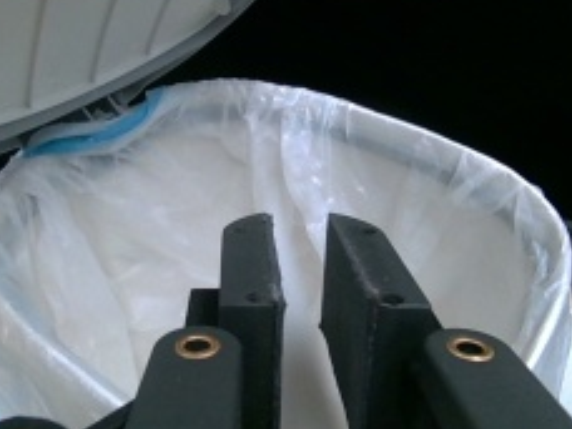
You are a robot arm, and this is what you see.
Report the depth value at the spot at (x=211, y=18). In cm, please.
27.6 cm.
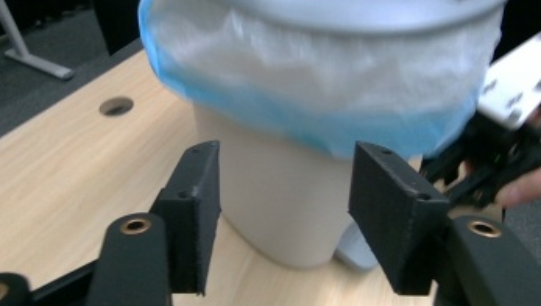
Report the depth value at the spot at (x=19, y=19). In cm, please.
193.1 cm.
